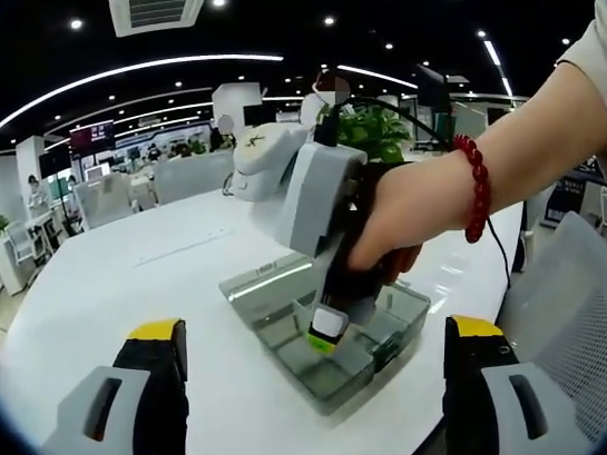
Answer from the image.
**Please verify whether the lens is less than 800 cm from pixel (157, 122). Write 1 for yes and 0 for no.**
1

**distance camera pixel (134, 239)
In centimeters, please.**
60.5 cm

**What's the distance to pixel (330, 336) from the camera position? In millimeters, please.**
168 mm

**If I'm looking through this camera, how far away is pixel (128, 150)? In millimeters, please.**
4594 mm

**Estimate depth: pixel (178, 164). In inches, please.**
41.9 in

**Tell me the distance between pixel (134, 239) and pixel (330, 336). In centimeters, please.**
71.1 cm

